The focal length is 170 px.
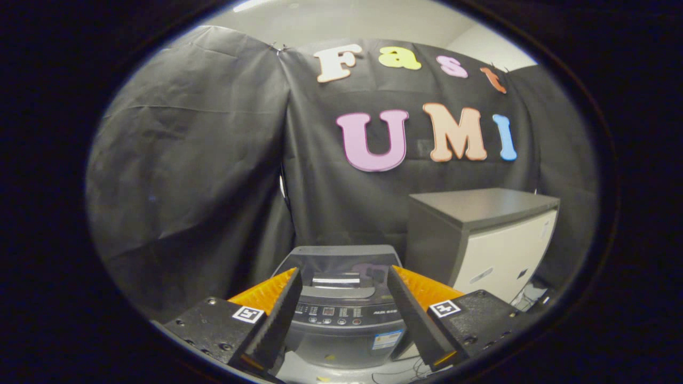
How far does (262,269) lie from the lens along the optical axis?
58.3 centimetres

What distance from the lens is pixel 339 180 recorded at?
2.356ft

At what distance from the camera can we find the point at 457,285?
0.277m

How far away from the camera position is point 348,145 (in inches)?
26.94

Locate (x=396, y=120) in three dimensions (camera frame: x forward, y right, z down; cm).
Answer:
(63.7, 20.6, -37.1)

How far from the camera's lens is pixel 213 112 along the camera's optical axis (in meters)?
0.366

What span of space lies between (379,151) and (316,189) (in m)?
0.324

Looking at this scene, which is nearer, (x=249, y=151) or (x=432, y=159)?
(x=249, y=151)

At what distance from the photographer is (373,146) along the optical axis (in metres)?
0.713

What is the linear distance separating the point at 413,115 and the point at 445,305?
2.719 feet

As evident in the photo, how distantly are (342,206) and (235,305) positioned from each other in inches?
27.01

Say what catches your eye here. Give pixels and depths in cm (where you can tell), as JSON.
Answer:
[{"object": "small grey top-loading washing machine", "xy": [342, 314]}, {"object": "pale floor", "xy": [405, 368]}, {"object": "grey cabinet", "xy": [479, 240], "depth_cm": 24.8}]

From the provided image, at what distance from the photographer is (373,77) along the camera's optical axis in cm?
65.2

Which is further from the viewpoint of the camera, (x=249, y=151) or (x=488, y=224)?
(x=249, y=151)

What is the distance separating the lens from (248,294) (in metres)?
0.085

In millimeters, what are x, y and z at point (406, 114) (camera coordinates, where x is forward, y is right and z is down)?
(645, 262, -421)

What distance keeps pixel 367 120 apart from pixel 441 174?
0.424 m
